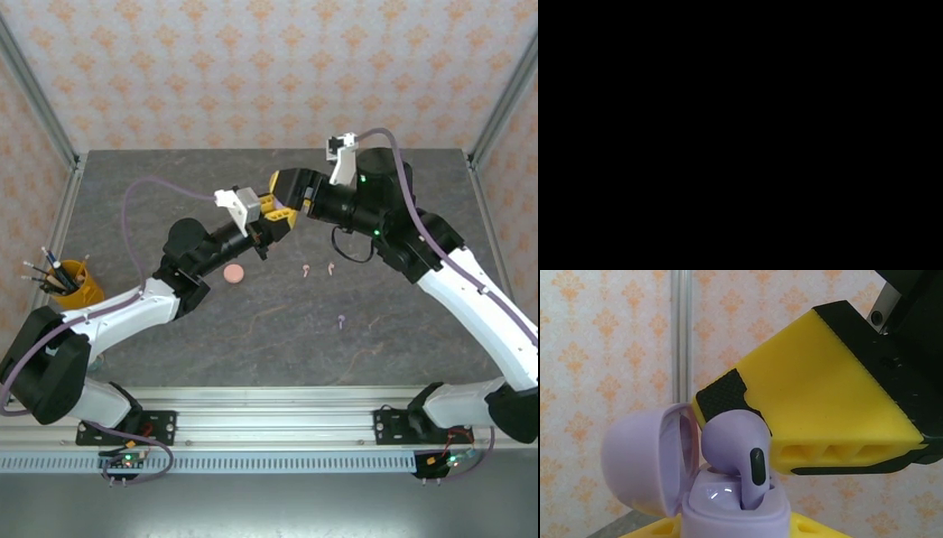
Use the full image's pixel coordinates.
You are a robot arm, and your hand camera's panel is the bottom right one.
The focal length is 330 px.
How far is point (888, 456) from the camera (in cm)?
9.4
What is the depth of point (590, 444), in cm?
62.0
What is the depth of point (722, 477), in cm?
7.3
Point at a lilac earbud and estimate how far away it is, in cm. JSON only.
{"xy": [733, 445], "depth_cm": 7.4}
